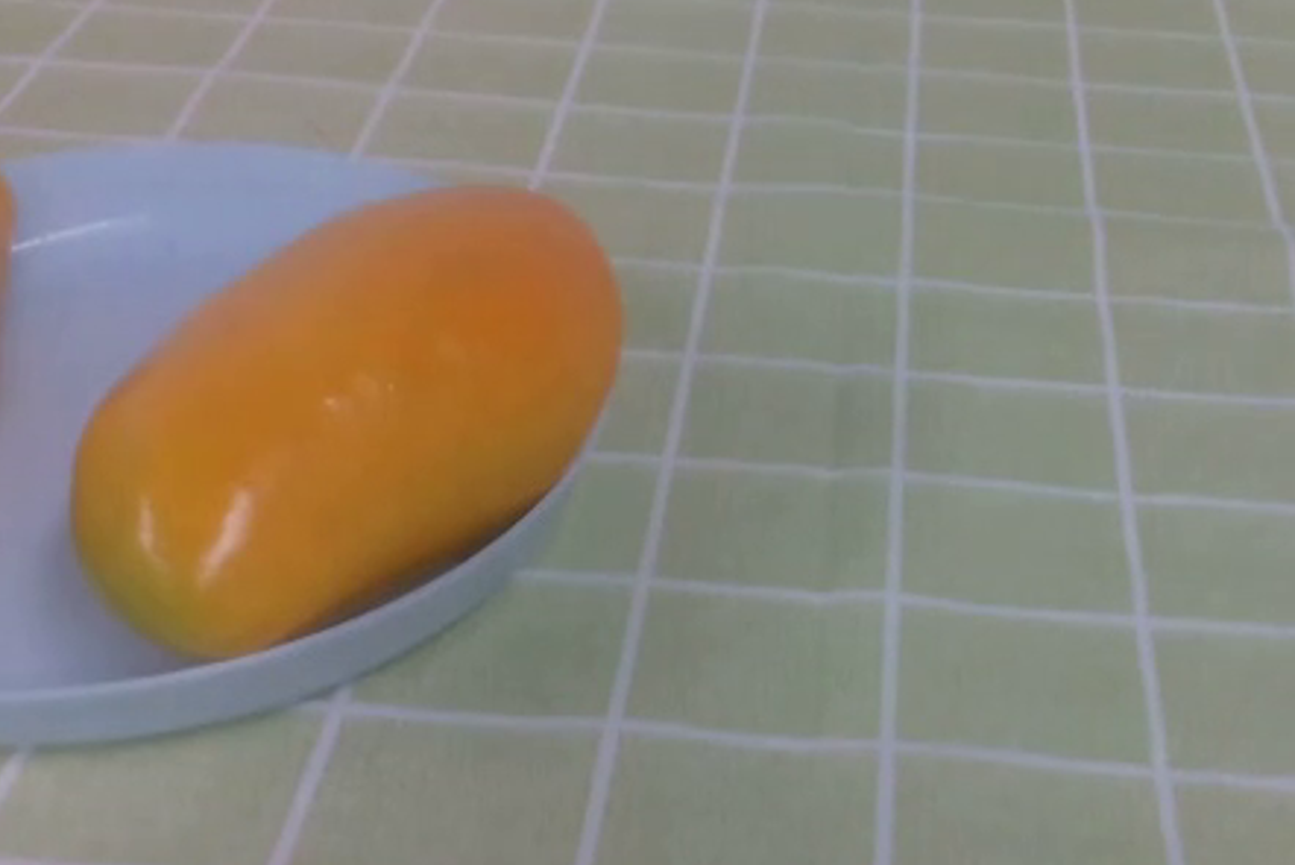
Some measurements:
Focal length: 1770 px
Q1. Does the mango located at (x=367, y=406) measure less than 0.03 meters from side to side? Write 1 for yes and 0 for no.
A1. 0

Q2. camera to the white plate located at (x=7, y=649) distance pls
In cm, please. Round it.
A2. about 32 centimeters

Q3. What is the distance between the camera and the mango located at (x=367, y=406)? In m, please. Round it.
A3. about 0.32 meters

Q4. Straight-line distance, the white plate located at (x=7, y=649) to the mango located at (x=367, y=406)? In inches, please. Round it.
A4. about 3 inches

